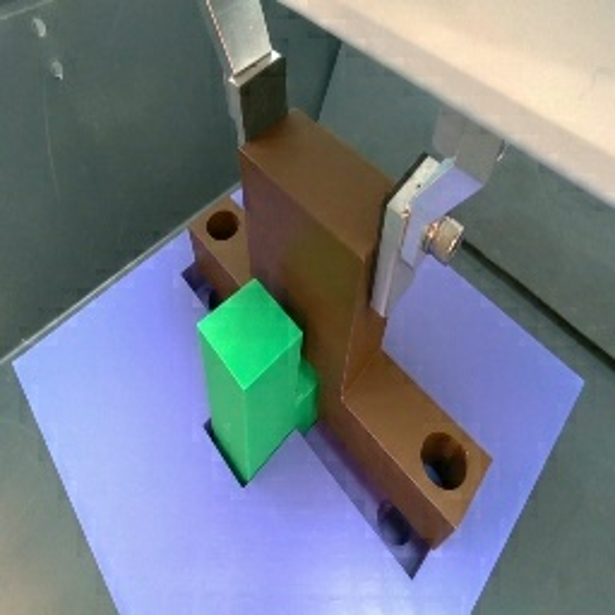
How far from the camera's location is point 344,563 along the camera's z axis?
164 mm

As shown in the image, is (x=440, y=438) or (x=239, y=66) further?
(x=440, y=438)

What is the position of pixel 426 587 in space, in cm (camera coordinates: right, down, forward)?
(5.4, 9.1, 16.0)

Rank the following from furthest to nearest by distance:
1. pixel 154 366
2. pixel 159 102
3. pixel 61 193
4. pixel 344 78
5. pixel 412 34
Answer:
pixel 344 78 > pixel 159 102 > pixel 61 193 > pixel 154 366 > pixel 412 34

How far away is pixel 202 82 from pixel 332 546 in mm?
279

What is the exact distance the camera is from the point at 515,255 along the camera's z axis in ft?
0.996

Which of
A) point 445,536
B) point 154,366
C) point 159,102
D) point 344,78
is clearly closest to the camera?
point 445,536

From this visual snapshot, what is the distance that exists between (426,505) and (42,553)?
21.2cm

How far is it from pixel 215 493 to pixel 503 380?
0.161 metres

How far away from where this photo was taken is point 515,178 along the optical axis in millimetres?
301

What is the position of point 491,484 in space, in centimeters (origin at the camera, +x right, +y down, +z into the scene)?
(9.3, 6.5, 18.1)

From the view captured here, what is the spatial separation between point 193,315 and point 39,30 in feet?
0.544

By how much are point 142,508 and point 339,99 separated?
0.335 m

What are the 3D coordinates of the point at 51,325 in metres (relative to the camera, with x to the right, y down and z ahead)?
(-0.190, 0.011, 0.283)

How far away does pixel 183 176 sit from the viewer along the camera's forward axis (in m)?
0.328

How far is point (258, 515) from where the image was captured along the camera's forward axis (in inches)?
6.79

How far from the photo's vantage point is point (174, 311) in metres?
0.226

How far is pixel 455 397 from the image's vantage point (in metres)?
0.203

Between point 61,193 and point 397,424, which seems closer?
point 397,424

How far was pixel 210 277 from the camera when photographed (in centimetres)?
22.9

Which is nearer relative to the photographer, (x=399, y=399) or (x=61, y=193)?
(x=399, y=399)

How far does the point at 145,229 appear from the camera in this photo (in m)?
0.317

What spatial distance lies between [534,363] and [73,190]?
0.317 metres
